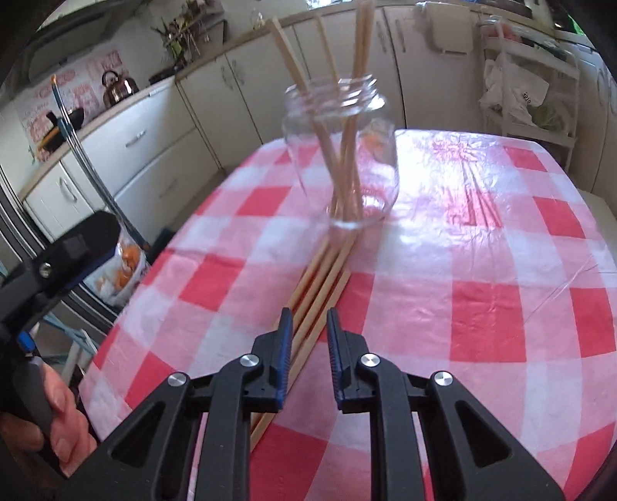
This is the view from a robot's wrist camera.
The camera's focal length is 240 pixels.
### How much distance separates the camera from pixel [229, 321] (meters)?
Roughly 0.17 m.

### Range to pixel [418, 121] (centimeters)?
Roughly 79 cm.

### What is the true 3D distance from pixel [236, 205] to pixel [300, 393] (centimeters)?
Roughly 23 cm.

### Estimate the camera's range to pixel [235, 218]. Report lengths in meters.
Roughly 0.26 m.

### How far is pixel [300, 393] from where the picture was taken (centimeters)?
Roughly 12 cm.

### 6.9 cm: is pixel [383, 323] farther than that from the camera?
Yes.

